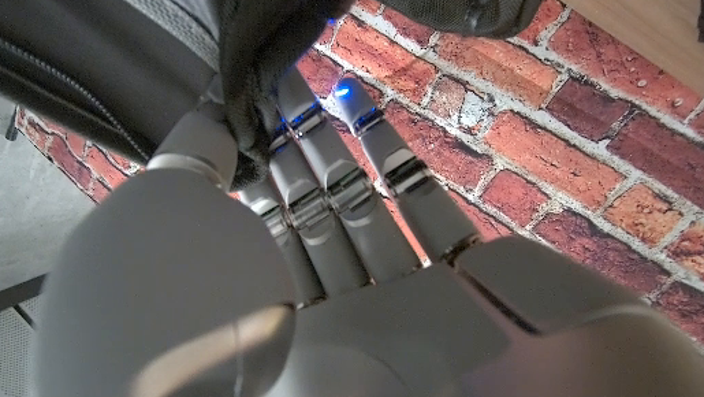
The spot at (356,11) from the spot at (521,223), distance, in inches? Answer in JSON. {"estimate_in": 16.2}
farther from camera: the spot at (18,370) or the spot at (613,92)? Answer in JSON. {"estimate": "spot at (18,370)"}
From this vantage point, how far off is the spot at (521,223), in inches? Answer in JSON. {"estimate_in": 20.7}
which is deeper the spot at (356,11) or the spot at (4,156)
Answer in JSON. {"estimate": "spot at (4,156)"}
